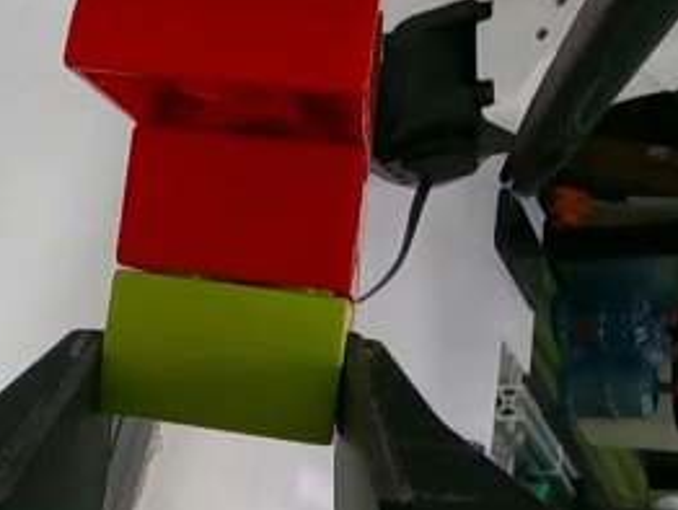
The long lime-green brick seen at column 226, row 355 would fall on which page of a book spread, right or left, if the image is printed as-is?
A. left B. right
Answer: A
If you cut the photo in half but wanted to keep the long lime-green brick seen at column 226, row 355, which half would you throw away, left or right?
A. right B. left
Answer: A
